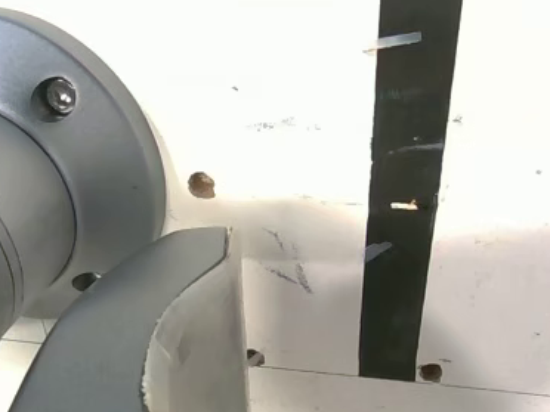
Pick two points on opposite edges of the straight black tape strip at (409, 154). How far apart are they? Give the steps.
Actual size: about 2.0 cm
Opposite edges: (371, 152), (442, 157)
Size in the image = sqrt((442 - 371)^2 + (157 - 152)^2) = 71 px
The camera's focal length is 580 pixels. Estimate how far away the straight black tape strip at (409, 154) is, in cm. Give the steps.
Depth = focal length * actual size / size in the image = 580 * 2.0 / 71 = 16.3 cm
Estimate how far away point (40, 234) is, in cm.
16.1
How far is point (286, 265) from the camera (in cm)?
19.7
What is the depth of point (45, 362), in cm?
8.5
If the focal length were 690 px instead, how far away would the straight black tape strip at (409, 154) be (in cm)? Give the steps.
Depth = focal length * actual size / size in the image = 690 * 2.0 / 71 = 19.4 cm
